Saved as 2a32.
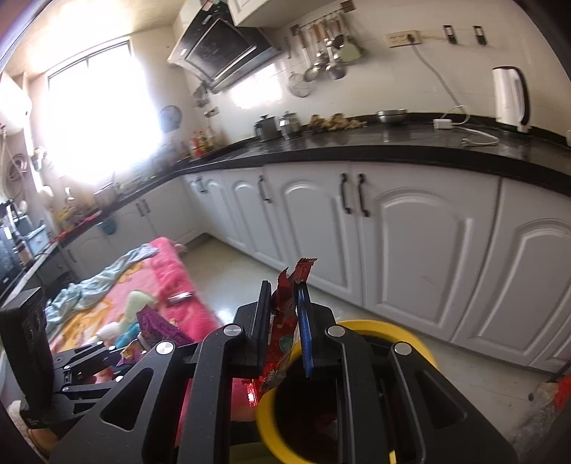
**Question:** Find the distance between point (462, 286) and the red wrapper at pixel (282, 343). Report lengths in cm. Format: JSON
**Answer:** {"estimate_cm": 59.6}

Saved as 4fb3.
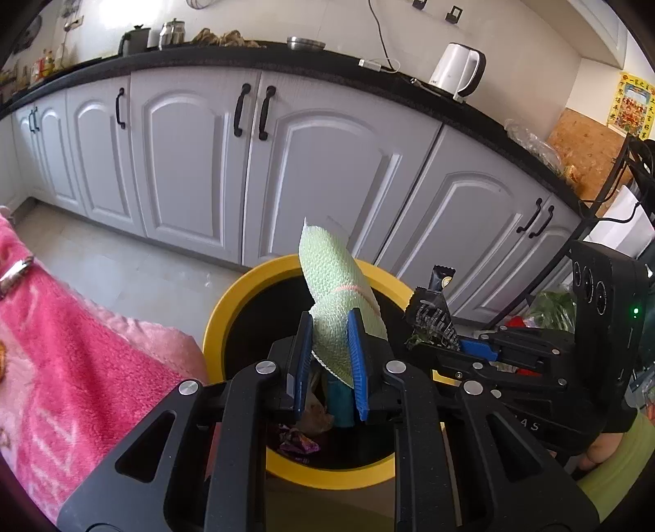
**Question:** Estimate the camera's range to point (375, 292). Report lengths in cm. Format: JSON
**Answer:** {"estimate_cm": 33.4}

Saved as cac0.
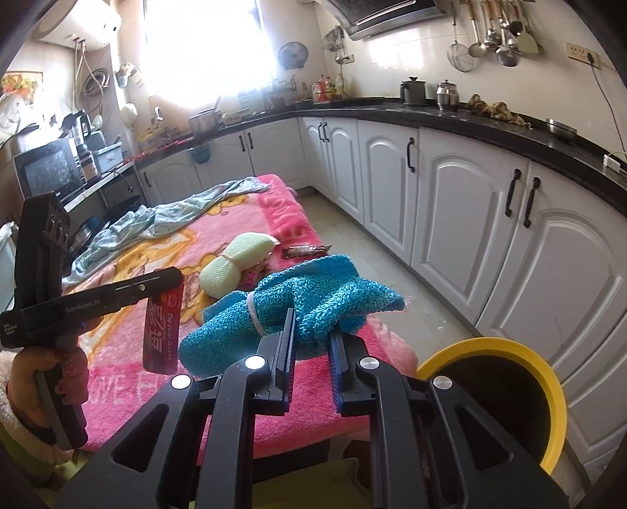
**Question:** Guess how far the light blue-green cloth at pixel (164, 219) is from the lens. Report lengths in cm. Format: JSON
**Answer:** {"estimate_cm": 58.7}

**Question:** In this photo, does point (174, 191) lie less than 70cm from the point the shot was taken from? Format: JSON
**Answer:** {"estimate": false}

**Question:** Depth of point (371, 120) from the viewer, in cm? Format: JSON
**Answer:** {"estimate_cm": 83.8}

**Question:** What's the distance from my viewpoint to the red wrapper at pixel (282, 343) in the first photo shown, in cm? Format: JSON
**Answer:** {"estimate_cm": 11.3}

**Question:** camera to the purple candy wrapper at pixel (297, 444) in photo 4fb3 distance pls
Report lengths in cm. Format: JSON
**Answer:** {"estimate_cm": 29.2}

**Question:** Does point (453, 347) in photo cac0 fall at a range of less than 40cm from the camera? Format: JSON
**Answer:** {"estimate": true}

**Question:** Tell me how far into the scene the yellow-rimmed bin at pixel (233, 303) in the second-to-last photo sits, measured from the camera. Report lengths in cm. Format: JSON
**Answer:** {"estimate_cm": 24.8}

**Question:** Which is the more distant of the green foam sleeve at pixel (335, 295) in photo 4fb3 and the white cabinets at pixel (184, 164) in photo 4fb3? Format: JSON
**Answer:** {"estimate": "white cabinets"}

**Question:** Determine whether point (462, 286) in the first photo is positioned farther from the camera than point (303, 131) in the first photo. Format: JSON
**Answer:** {"estimate": false}

